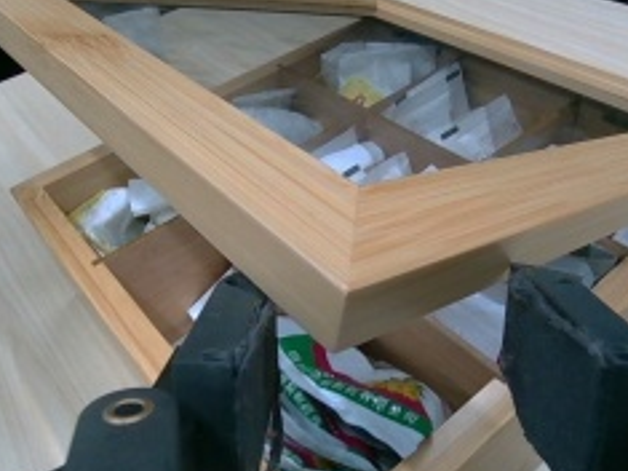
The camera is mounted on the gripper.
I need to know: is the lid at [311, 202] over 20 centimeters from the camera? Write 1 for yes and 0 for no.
0
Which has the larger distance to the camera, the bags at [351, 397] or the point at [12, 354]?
point at [12, 354]
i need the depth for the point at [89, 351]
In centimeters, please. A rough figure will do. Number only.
29
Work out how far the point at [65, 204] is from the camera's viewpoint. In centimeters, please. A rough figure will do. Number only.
28
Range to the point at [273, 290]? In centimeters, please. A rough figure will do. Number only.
8
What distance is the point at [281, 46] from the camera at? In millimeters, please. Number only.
284
